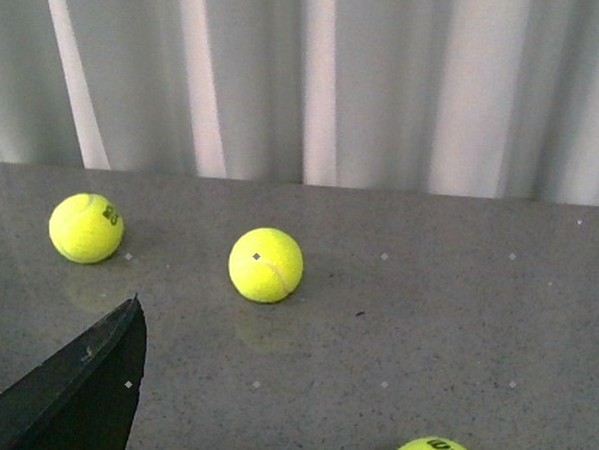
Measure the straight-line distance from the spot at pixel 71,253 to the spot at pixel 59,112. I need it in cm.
26.0cm

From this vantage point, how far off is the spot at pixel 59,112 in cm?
72.7cm

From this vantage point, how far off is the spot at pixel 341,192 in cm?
69.1cm

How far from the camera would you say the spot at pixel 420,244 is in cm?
60.1cm

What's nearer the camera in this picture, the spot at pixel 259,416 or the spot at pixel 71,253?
the spot at pixel 259,416

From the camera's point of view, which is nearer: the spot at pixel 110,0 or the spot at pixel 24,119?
the spot at pixel 110,0

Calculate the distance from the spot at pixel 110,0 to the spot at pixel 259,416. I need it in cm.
47.8cm

